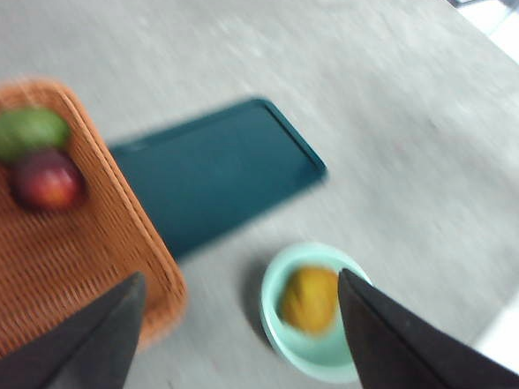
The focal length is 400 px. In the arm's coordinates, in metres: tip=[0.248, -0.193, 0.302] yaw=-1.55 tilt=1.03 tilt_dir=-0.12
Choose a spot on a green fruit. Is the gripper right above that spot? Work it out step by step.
Green fruit: at (26, 132)
Where the gripper would land: below the picture
Gap right in the picture ≈ -0.166 m
Gap up in the picture ≈ 0.221 m
Picture right, in the arm's axes = (cos(yaw), sin(yaw)) = (cos(-1.55), sin(-1.55)) = (0.021, -1.000)
Picture up, in the arm's axes = (-sin(yaw), cos(yaw)) = (1.000, 0.021)
Move = gap right × picture right + gap up × picture up = -0.166 × (0.021, -1.000) + 0.221 × (1.000, 0.021) = (0.218, 0.171) m
New position = tip + move = (0.248, -0.193) + (0.218, 0.171) = (0.466, -0.022) m
Length of the move = √(0.218² + 0.171²) = 0.277 m
Lined up (within 0.02 m)? 0.277 ≥ 0.02, so no
